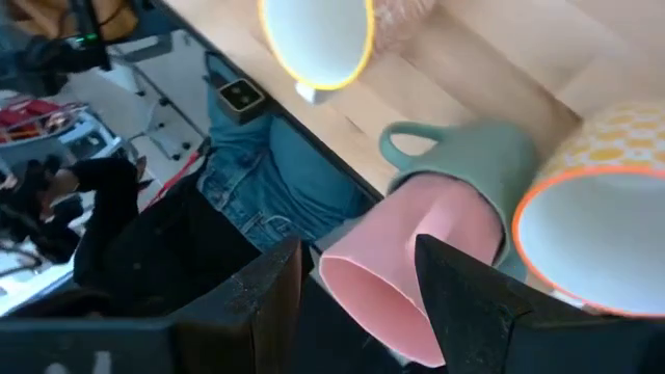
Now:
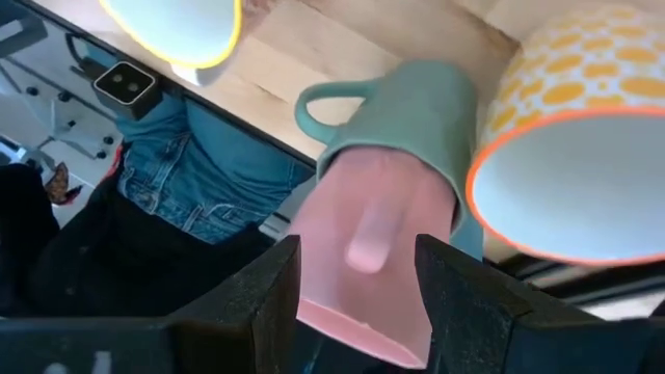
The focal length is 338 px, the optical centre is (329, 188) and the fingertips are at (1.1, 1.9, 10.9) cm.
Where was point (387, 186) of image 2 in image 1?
[444, 207]
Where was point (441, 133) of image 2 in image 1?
[499, 176]
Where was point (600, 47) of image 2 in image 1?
[646, 127]
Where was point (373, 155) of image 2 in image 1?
[439, 181]
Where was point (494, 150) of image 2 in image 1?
[542, 189]
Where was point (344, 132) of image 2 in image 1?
[418, 161]
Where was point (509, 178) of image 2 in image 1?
[553, 220]
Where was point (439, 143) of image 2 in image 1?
[496, 183]
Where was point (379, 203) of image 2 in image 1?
[434, 219]
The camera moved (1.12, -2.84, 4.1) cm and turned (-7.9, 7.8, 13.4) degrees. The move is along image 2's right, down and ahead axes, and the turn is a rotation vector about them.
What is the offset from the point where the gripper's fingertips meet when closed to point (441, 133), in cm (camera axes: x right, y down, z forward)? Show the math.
Same point in image 1: (499, 176)
Lens distortion: small
Corrected for the turn = (499, 176) rotated by (7.9, -7.8, -13.4) degrees = (436, 98)
Disparity in y = 98 − 133 = -35 px
Pixels from centre = 98 − 188 = -90 px
Depth = (focal length × move down − pixels from centre × move ahead) ÷ disparity = (338 × (-2.84) − (-90) × 4.1) ÷ (-35) = (-959.92 − (-369)) ÷ (-35) = -590.92 ÷ (-35) = 16.9 cm
Right of the camera = (x − centre x) × depth ÷ focal length = (441 − 329) × 16.9 ÷ 338 = 5.6 cm
Down from the camera = (y − centre y) × depth ÷ focal length = (133 − 188) × 16.9 ÷ 338 = -2.7 cm
From the fingertips = (right, down, depth) − fingertips = (5.6, -2.7, 16.9) − (1.1, 1.9, 10.9) = (4.5, -4.6, 6.0) cm
Between the fingers? no
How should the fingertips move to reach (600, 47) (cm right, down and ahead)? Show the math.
Same point in image 1: (646, 127)
Lens distortion: small
Corrected for the turn = (646, 127) rotated by (7.9, -7.8, -13.4) degrees = (556, 23)
Disparity in x = 556 − 600 = -44 px
Pixels from centre = 556 − 329 = 227 px
Depth = (focal length × move right − pixels from centre × move ahead) ÷ disparity = (338 × 1.12 − 227 × 4.1) ÷ (-44) = (378.56 − 930.7) ÷ (-44) = -552.14 ÷ (-44) = 12.5 cm
Right of the camera ≈ 10.2 cm
Down from the camera ≈ -5.3 cm
From the fingertips = (right, down, depth) − fingertips = (10.2, -5.3, 12.5) − (1.1, 1.9, 10.9) = (9.1, -7.2, 1.6) cm
Between the fingers? no
